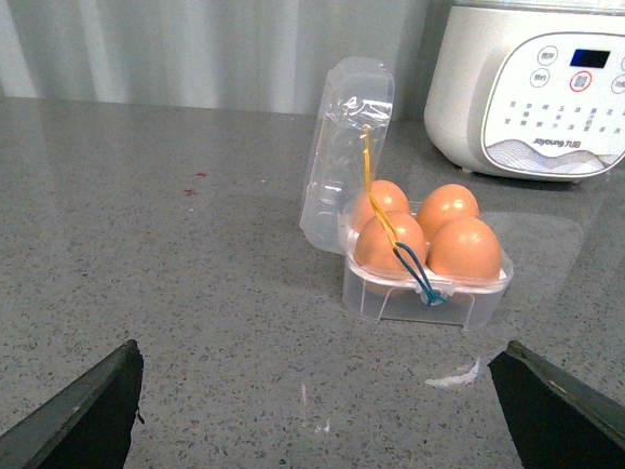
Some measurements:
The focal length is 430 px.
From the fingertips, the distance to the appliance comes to 43 cm.
